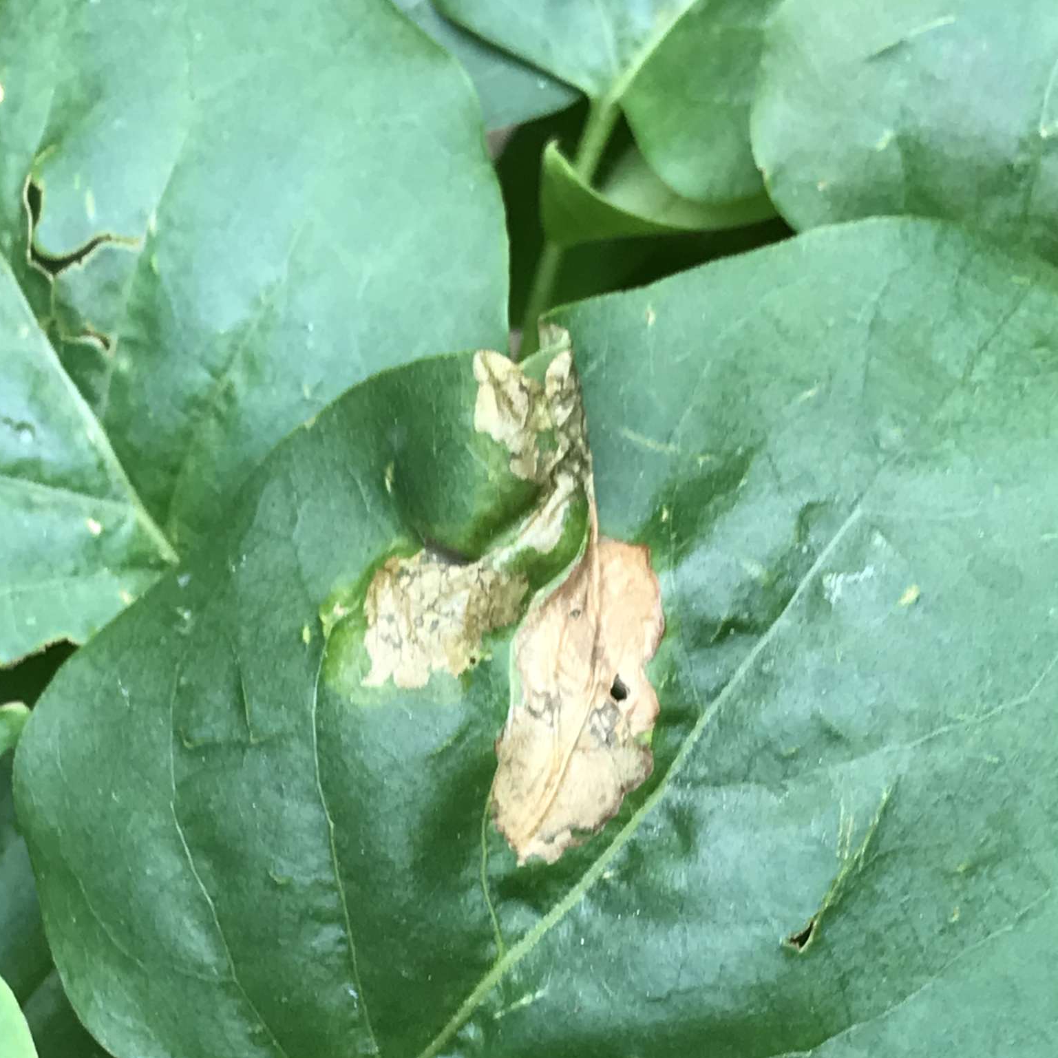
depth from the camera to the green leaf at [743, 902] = 11.5 centimeters
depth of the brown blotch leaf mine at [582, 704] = 11.7 centimeters
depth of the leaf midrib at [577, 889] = 11.9 centimeters
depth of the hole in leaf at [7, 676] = 14.1 centimeters
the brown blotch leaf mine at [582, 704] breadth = 0.8 centimeters
